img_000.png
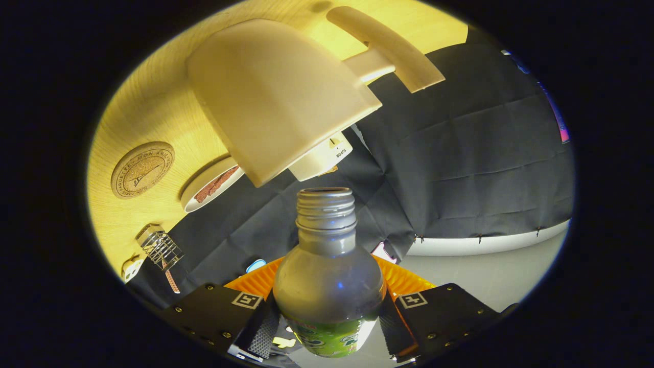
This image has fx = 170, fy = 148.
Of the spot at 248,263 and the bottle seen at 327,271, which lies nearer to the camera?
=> the bottle seen at 327,271
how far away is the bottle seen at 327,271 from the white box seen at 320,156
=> 13 in
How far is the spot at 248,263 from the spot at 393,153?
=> 42 in
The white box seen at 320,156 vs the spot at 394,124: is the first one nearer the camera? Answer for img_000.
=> yes
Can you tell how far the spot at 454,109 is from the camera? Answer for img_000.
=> 25 in
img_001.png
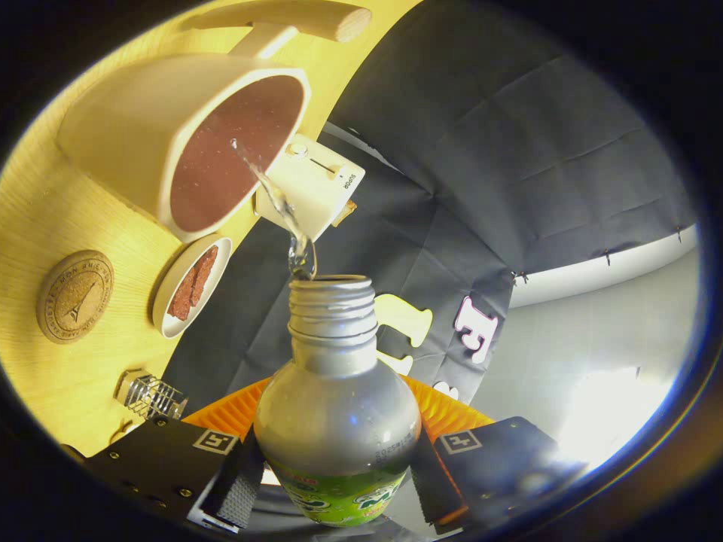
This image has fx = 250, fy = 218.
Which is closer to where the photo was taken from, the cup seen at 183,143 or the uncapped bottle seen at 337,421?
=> the cup
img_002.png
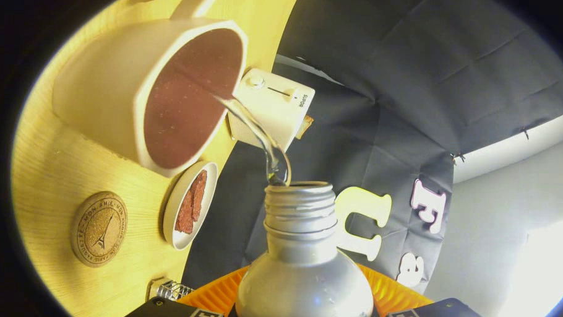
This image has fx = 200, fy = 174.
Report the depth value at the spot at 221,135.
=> 18 in
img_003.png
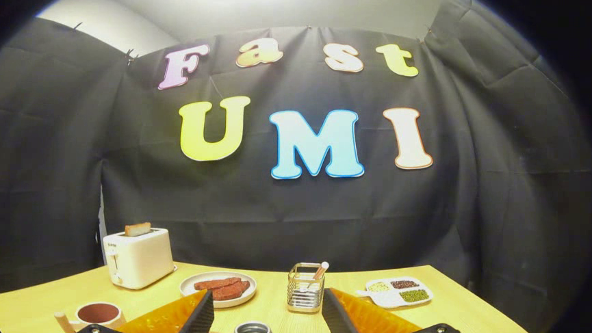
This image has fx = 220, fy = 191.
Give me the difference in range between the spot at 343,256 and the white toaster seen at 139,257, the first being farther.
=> 12 in
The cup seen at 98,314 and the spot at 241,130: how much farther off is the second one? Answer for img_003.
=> 27 in
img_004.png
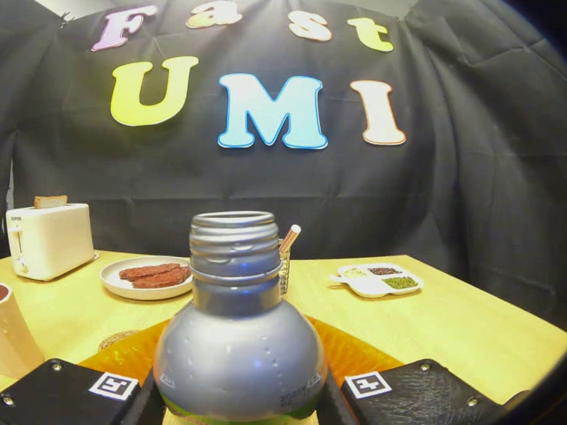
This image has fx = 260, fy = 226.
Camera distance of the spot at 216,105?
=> 27 in
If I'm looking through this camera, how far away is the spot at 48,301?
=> 10 in
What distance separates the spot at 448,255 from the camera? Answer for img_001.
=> 41 in
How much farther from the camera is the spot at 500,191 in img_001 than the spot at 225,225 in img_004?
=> 34 in
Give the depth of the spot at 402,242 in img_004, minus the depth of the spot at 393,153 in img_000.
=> -9 in
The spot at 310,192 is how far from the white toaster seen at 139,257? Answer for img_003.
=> 23 in
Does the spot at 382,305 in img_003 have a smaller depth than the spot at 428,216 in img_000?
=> yes
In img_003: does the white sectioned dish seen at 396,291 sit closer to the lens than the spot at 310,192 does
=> yes
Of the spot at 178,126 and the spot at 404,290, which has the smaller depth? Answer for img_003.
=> the spot at 404,290
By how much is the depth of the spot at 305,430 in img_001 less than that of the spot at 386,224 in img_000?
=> 41 in
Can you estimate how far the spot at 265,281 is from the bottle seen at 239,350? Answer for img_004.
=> 1 in
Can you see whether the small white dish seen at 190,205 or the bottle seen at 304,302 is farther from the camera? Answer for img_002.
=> the small white dish
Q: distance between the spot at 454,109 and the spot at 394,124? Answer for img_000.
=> 16 in
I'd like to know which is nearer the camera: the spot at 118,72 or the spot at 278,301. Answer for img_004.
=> the spot at 278,301
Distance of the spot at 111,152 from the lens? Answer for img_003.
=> 34 in
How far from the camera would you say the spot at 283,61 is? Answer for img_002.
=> 37 in
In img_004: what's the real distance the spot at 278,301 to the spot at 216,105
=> 30 in
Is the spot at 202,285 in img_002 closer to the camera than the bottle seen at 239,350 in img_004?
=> no
